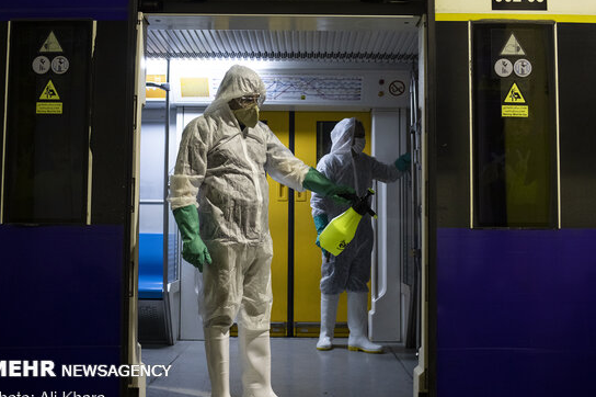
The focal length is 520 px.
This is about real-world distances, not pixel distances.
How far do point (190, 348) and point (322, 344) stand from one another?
108 centimetres

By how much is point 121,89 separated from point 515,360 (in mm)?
2298

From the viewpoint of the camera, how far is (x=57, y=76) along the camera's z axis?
253 cm

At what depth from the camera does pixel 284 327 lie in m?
4.57

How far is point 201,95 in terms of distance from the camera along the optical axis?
4374 millimetres

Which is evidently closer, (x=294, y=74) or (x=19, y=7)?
(x=19, y=7)

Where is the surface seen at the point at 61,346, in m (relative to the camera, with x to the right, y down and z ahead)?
(-1.12, 0.70, 2.49)

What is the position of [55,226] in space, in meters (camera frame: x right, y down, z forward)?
(-1.16, 0.13, 2.51)

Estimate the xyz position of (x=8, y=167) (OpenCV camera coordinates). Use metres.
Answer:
(-1.39, -0.15, 2.52)

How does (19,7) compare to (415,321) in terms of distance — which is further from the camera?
(415,321)

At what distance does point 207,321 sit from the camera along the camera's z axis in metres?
2.74

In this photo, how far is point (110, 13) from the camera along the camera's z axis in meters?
2.52

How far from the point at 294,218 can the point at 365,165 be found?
825 mm

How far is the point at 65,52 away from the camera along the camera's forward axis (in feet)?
8.31

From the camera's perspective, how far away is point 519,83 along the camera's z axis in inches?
98.6

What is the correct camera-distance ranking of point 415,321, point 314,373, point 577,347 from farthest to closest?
point 415,321 > point 314,373 > point 577,347

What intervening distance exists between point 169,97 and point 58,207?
6.25 feet

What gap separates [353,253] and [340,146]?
2.88 feet

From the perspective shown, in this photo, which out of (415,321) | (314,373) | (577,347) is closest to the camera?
(577,347)

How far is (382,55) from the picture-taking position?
13.5ft

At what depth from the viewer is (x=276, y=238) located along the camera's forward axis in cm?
460

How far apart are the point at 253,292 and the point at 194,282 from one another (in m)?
1.69
